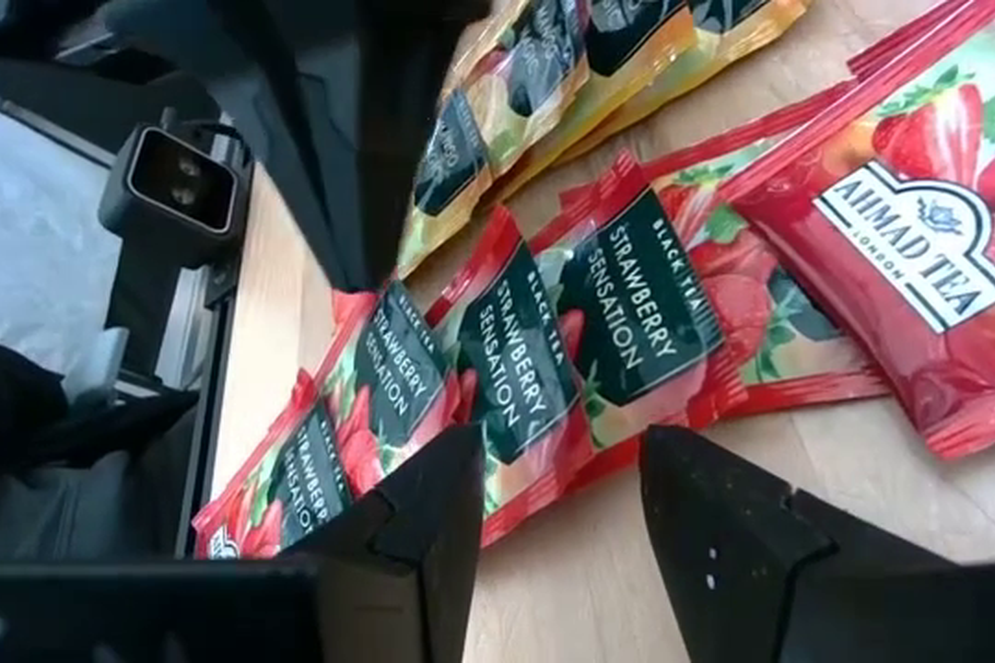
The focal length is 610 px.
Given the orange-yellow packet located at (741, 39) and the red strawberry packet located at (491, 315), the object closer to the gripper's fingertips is the red strawberry packet.
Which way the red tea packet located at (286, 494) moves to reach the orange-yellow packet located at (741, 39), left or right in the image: right.
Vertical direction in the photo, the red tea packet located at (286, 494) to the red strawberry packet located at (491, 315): up.
